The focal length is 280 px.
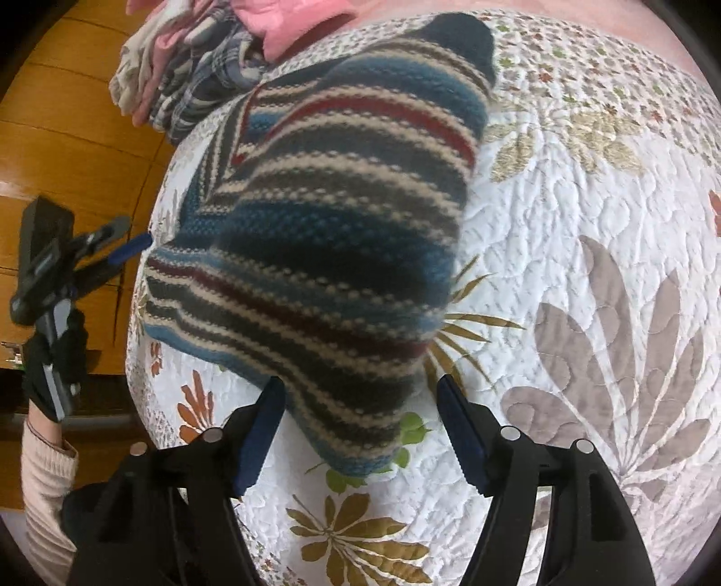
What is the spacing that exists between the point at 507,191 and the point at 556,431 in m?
0.142

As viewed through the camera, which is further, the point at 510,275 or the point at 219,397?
the point at 219,397

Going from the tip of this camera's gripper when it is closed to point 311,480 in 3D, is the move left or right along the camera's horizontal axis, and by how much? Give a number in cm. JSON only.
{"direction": "left", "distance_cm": 4.1}

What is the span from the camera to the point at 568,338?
4.69 inches

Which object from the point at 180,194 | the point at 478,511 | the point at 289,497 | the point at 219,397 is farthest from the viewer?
the point at 180,194

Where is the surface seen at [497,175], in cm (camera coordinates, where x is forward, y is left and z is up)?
(14.1, -8.3, 8.1)

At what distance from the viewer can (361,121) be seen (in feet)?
0.325

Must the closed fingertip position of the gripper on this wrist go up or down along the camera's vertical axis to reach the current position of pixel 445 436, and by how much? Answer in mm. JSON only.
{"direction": "down", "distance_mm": 40}

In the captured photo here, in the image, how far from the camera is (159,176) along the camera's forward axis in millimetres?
1149

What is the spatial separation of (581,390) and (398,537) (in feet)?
0.521

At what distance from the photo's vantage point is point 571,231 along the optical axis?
0.119 m

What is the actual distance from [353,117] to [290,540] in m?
0.337

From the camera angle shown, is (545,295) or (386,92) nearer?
(386,92)

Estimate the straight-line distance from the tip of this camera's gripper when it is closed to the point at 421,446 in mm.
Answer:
65

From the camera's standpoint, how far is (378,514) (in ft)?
0.521

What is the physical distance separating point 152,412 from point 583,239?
0.640 m

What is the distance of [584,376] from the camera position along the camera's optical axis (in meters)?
0.111

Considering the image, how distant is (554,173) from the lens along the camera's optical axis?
0.401ft

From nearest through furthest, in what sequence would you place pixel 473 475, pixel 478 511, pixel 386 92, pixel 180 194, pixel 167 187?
1. pixel 473 475
2. pixel 386 92
3. pixel 478 511
4. pixel 180 194
5. pixel 167 187

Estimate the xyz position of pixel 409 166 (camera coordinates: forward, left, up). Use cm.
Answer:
(9.9, -1.9, 5.7)

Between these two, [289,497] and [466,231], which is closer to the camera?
[466,231]

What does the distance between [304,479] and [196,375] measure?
18.8 centimetres

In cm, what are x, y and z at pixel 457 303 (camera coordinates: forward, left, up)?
(15.1, -5.5, 0.3)

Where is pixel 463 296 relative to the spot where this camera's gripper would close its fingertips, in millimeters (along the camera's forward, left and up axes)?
(21, -57, 43)

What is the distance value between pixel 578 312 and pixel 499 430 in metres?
0.090

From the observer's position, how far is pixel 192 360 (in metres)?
0.292

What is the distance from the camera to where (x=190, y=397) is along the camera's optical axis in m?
0.291
